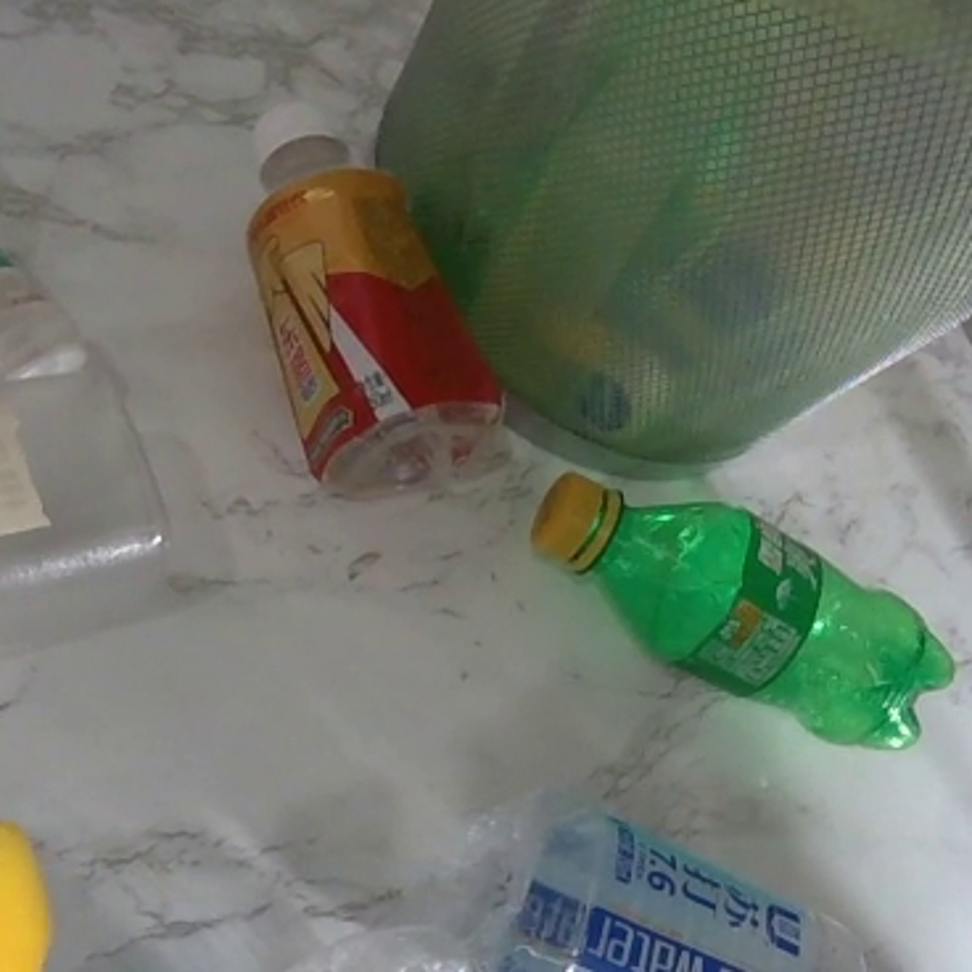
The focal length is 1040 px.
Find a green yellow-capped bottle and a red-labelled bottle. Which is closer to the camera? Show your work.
Green yellow-capped bottle: at (754, 614), depth ≈ 34.9 cm
Red-labelled bottle: at (365, 328), depth ≈ 31.2 cm
Depths: 31.2 < 34.9
Answer: red-labelled bottle
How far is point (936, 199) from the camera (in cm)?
27.4
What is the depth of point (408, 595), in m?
0.348
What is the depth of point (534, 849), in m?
0.294
